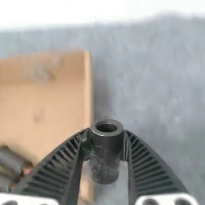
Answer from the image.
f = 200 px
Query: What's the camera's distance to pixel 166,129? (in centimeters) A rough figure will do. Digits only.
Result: 25
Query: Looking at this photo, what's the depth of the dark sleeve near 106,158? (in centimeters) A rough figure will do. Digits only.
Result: 12
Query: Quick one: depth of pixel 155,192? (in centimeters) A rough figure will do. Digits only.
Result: 8
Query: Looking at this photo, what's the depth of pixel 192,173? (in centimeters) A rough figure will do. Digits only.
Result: 22
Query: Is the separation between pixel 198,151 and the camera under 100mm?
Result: nope
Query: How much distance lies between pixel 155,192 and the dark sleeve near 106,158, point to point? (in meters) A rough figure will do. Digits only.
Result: 0.04
